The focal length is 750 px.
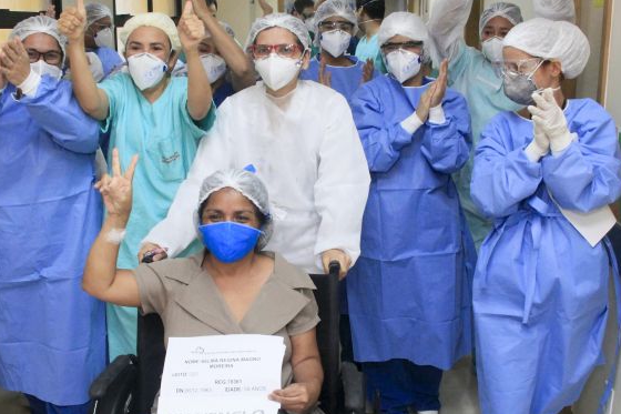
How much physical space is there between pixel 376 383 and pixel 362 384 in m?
1.08

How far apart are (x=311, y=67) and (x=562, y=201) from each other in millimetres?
1589

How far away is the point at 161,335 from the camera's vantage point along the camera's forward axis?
1.90 metres

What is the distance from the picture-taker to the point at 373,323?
8.89 ft

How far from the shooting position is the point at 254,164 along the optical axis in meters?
2.36

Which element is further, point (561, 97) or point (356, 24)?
point (356, 24)

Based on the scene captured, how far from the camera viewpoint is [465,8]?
301 cm

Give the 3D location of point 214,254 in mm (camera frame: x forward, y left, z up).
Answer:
(1810, 233, -116)

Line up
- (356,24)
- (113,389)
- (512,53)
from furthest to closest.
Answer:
(356,24) > (512,53) > (113,389)

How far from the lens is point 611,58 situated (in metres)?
2.51

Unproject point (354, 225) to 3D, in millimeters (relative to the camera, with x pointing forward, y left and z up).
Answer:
(2236, -129, -56)

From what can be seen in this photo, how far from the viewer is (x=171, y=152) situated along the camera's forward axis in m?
2.30

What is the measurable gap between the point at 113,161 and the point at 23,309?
75 centimetres

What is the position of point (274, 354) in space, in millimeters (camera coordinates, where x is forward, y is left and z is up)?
(1748, 85, -345)

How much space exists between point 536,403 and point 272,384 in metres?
0.91

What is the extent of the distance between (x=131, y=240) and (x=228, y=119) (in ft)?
1.60

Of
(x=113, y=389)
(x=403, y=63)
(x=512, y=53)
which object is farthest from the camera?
(x=403, y=63)

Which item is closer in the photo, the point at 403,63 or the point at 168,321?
the point at 168,321

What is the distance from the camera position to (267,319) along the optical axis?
1817mm

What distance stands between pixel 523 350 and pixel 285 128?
3.15 feet

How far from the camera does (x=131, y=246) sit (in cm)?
229

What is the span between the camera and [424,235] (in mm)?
2628
